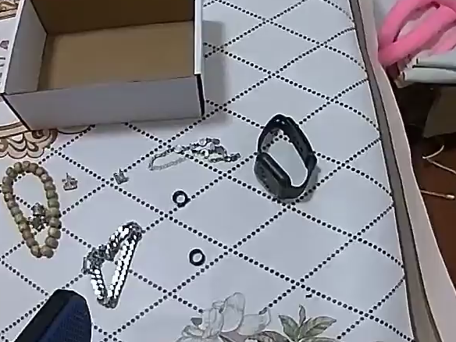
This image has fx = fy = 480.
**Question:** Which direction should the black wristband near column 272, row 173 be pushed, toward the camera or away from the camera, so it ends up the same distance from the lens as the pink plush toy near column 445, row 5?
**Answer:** Away from the camera.

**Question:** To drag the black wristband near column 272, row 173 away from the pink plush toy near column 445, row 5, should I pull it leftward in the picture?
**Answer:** Yes.

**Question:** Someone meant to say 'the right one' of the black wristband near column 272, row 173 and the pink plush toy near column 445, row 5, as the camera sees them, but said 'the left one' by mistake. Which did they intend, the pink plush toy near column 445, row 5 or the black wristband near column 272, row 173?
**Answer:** The pink plush toy.

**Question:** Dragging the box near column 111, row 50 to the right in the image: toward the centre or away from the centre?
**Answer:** Toward the centre.

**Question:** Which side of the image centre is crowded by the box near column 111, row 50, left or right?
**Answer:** Left.

